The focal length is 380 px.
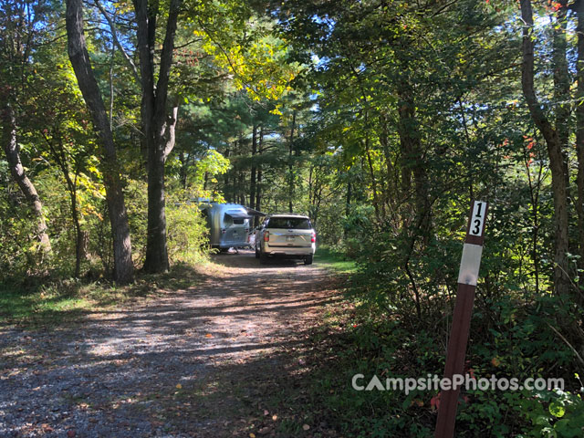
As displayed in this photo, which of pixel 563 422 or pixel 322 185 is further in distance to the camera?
pixel 322 185

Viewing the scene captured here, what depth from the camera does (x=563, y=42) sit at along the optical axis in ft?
11.9

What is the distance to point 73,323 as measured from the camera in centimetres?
618

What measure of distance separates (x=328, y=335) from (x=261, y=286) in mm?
4738

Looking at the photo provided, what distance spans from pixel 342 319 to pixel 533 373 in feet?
11.1

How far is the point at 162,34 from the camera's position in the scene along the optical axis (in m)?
12.4

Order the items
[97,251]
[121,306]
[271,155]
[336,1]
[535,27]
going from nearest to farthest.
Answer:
[535,27] < [336,1] < [121,306] < [97,251] < [271,155]

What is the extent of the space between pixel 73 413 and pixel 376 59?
17.8 ft

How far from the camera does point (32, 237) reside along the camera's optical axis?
328 inches

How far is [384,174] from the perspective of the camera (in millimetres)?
6824

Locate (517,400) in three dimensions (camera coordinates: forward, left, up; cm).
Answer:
(279, -167, -134)

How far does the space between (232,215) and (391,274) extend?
15098 mm

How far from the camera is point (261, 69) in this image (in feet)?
36.1

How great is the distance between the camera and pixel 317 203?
36.4 m

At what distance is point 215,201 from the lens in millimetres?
18422

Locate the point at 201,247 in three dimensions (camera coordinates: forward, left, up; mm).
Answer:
(14070, 3384, -1071)

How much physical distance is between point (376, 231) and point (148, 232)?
7167mm

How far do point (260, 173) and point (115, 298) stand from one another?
80.1 feet

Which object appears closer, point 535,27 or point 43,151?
point 535,27

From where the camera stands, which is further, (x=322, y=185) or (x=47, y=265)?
(x=322, y=185)

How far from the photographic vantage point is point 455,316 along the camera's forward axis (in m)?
2.18

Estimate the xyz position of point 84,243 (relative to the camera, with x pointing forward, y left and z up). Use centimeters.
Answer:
(918, 505, -59)

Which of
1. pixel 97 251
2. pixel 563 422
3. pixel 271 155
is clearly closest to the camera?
pixel 563 422
